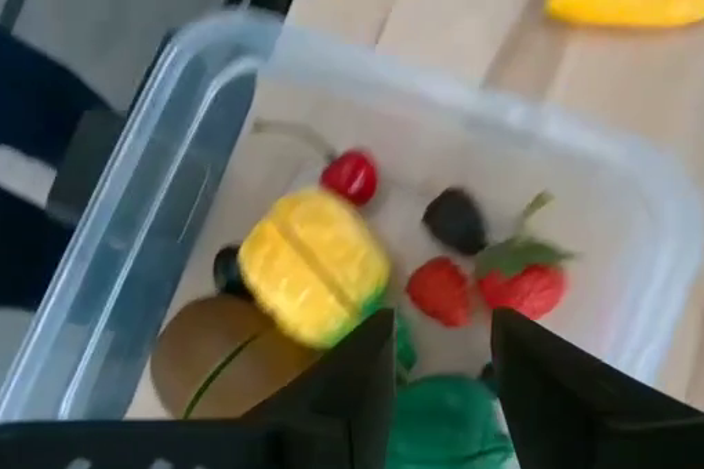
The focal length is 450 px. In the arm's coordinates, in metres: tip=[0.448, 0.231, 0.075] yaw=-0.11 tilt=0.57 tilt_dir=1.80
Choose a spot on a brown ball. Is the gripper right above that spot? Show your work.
Brown ball: at (211, 362)
Going straight down, the gripper lands at: (469, 326)
Error right in the picture ≈ -0.085 m
Error up in the picture ≈ -0.012 m
Picture right, in the arm's axes = (cos(yaw), sin(yaw)) = (cos(-0.11), sin(-0.11)) = (0.994, -0.110)
Picture up, in the arm's axes = (-sin(yaw), cos(yaw)) = (0.110, 0.994)
Move = error right × picture right + error up × picture up = -0.085 × (0.994, -0.110) + (-0.012) × (0.110, 0.994) = (-0.086, -0.003) m
Target = tip + move = (0.448, 0.231) + (-0.086, -0.003) = (0.362, 0.228) m
Distance to move = √((-0.086)² + (-0.003)²) = 0.086 m
Lined up (within 0.02 m)? 0.086 ≥ 0.02, so no
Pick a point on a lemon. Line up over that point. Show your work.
Lemon: at (312, 265)
Going straight down, the gripper lands at: (469, 326)
Error right in the picture ≈ -0.049 m
Error up in the picture ≈ 0.020 m
Picture right, in the arm's axes = (cos(yaw), sin(yaw)) = (cos(-0.11), sin(-0.11)) = (0.994, -0.110)
Picture up, in the arm's axes = (-sin(yaw), cos(yaw)) = (0.110, 0.994)
Move = error right × picture right + error up × picture up = -0.049 × (0.994, -0.110) + 0.020 × (0.110, 0.994) = (-0.047, 0.025) m
Target = tip + move = (0.448, 0.231) + (-0.047, 0.025) = (0.401, 0.256) m
Distance to move = √((-0.047)² + 0.025²) = 0.053 m
Lined up before moving (within 0.02 m)? 0.053 ≥ 0.02, so no
